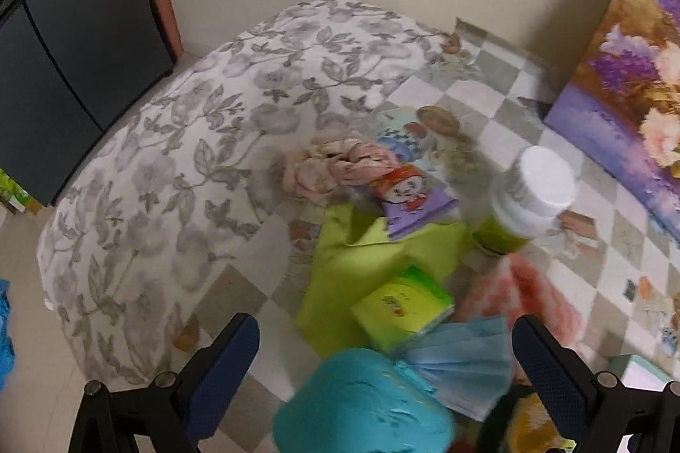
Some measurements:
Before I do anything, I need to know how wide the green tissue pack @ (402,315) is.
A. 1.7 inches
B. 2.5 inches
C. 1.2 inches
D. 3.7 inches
B
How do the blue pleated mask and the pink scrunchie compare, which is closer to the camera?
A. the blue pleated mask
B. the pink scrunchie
A
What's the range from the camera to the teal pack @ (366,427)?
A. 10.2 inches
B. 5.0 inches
B
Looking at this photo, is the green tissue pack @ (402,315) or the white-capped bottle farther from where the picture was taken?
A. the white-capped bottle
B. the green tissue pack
B
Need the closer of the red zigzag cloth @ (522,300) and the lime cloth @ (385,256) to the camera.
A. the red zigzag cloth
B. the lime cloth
A
